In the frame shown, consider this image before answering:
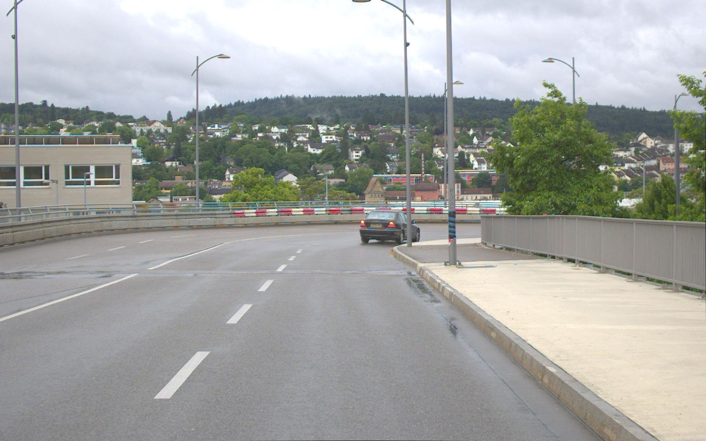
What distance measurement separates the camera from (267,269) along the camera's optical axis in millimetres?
27255

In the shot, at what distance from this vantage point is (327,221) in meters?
70.1

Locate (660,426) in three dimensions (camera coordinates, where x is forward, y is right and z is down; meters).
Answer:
(7.62, 1.87, 1.27)

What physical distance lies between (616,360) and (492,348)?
8.07 ft

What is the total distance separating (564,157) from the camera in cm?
3704

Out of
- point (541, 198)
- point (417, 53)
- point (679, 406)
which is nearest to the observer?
point (679, 406)

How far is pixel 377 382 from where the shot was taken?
1062 centimetres

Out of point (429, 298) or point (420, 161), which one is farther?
point (420, 161)

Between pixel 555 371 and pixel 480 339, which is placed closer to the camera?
pixel 555 371

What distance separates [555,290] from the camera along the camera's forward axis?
61.0 feet

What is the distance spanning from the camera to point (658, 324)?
1332 cm

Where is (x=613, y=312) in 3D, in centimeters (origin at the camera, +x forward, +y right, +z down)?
(1491, 311, 113)

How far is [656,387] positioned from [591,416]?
2.57ft

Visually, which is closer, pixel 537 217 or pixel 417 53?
pixel 537 217

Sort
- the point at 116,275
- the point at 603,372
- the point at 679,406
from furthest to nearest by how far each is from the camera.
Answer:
the point at 116,275 > the point at 603,372 > the point at 679,406

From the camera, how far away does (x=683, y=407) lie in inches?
324

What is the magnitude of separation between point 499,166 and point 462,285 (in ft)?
63.3

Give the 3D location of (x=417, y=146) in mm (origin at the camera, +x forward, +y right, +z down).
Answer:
(43368, 2288, -2369)

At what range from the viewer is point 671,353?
1107 cm

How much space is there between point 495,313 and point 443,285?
7226 millimetres

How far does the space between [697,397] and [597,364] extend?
182 centimetres

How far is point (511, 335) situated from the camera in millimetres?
13045

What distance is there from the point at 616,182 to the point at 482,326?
75.6ft
